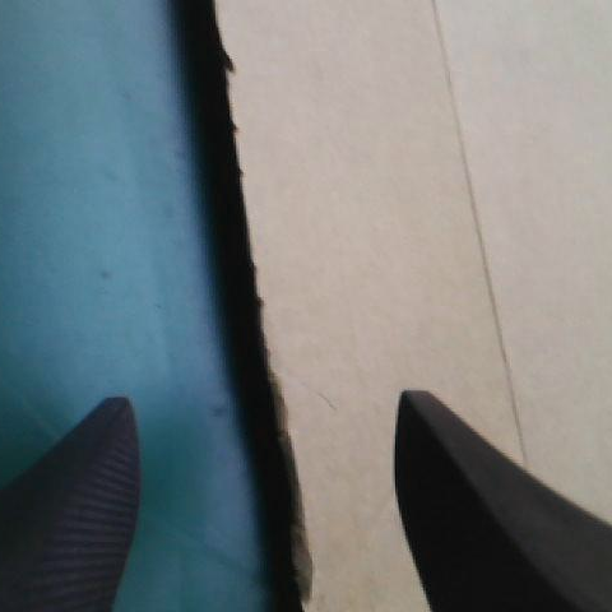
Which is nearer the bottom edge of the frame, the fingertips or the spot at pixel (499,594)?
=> the spot at pixel (499,594)
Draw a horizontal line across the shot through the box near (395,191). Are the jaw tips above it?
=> no
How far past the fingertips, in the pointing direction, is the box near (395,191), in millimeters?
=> about 120 mm
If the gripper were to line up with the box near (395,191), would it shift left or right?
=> right
